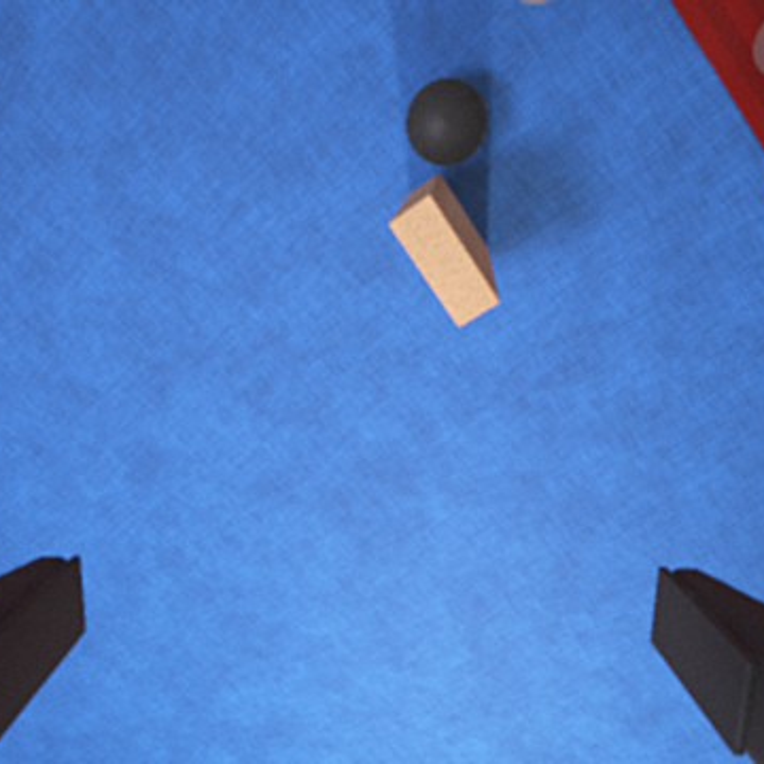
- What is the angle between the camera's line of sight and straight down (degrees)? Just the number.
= 24
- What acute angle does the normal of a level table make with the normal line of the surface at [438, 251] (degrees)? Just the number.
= 0
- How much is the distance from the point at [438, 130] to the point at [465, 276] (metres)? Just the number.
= 0.13
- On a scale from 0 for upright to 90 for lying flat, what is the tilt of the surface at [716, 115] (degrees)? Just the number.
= 90
